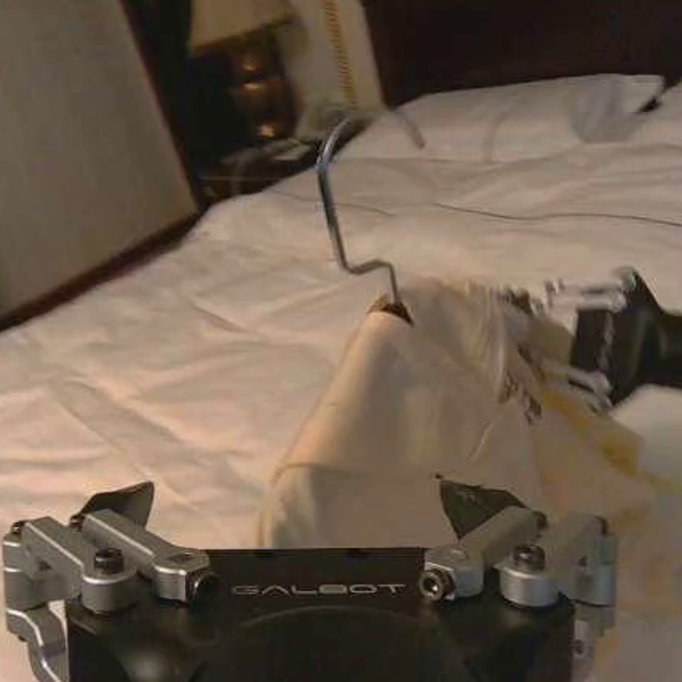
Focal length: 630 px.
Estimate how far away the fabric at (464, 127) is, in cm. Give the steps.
Physical span ≈ 80.3 cm
Endpoints: (353, 141), (640, 107)
Apparent span = √((640 - 353)² + (141 - 107)²) = 289 px
Distance from the camera = focal length · physical span / apparent span = 630 · 80.3 / 289 = 175.0 cm
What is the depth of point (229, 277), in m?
1.504
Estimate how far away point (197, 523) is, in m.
0.769
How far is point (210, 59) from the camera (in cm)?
340.9
